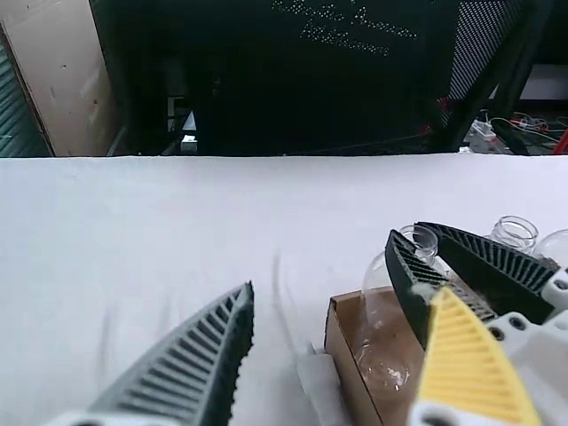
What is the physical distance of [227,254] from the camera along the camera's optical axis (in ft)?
1.034

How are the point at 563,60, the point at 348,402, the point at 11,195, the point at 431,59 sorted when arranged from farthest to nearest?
the point at 563,60, the point at 431,59, the point at 11,195, the point at 348,402

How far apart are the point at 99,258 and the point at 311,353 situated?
0.583 ft

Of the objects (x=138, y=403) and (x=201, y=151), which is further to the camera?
(x=201, y=151)

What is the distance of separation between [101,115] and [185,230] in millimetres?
866

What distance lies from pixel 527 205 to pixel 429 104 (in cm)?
24.6

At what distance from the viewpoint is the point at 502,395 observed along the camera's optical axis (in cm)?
8.5

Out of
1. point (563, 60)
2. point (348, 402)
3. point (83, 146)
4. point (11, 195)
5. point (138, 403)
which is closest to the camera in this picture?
point (138, 403)

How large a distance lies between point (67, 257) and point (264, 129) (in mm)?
354

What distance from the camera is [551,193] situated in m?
0.375

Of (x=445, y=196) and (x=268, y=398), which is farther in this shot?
(x=445, y=196)

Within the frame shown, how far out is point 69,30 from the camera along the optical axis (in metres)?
0.909

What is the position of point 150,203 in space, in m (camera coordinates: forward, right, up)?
(0.358, -0.121, 0.009)

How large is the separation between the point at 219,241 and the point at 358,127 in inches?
13.56

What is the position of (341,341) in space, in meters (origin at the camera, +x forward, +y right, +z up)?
(0.223, 0.031, -0.071)

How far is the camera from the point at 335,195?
37.0 cm

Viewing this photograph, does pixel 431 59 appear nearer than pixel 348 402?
No

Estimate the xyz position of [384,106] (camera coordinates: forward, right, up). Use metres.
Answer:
(0.565, 0.140, 0.151)

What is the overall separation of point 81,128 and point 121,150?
0.126 meters

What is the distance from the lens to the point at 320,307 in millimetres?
280

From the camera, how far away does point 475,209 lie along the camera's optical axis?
1.173 ft

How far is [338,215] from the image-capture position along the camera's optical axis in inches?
13.80

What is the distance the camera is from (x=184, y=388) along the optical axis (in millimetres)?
86
